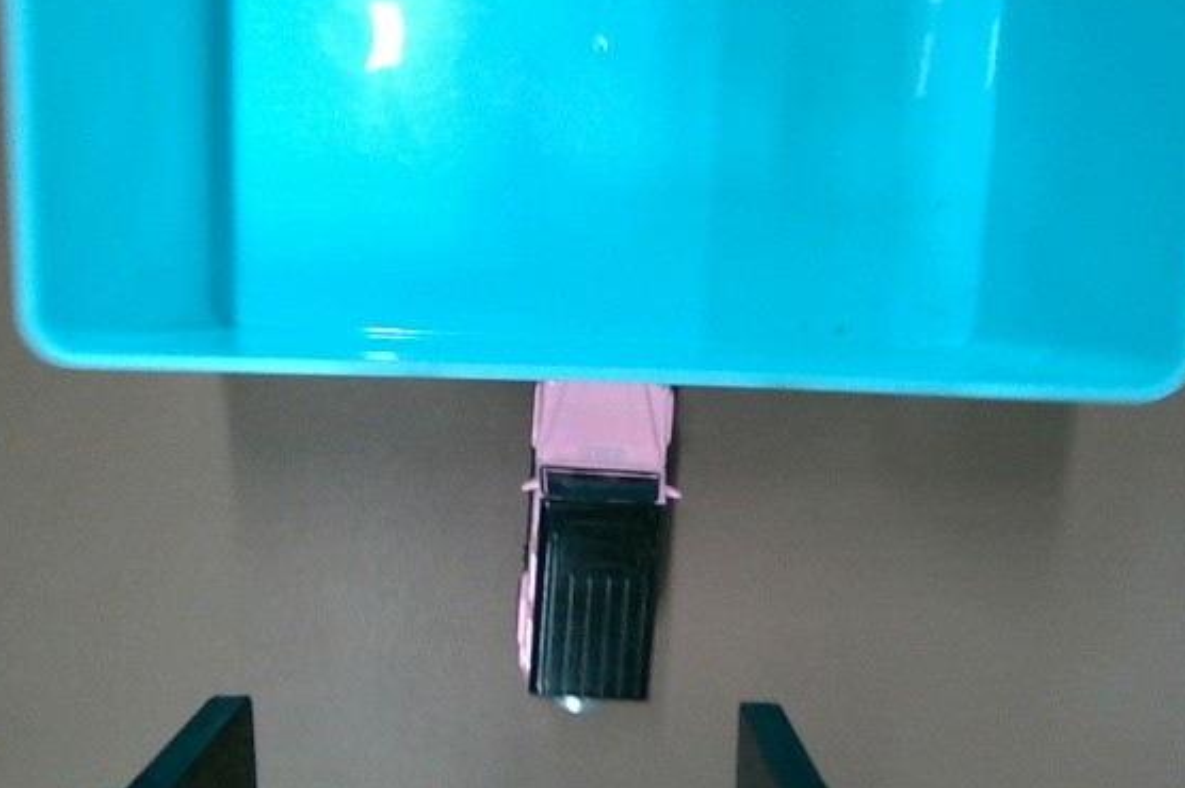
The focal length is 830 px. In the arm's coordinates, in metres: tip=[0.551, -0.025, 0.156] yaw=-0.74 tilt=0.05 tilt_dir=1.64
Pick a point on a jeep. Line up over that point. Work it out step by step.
Jeep: at (595, 576)
Spot straight below the gripper: (537, 548)
Error right in the image ≈ 0.022 m
Error up in the image ≈ -0.012 m
Image right, in the arm's axes = (cos(yaw), sin(yaw)) = (cos(-0.74), sin(-0.74)) = (0.738, -0.674)
Image up, in the arm's axes = (-sin(yaw), cos(yaw)) = (0.674, 0.738)
Move = error right · image right + error up · image up = 0.022 · (0.738, -0.674) + (-0.012) · (0.674, 0.738) = (0.008, -0.024) m
Target = tip + move = (0.551, -0.025) + (0.008, -0.024) = (0.559, -0.049) m
Length of the move = √(0.008² + (-0.024)²) = 0.025 m
Lined up before the move (within 0.02 m)? 0.025 ≥ 0.02, so no
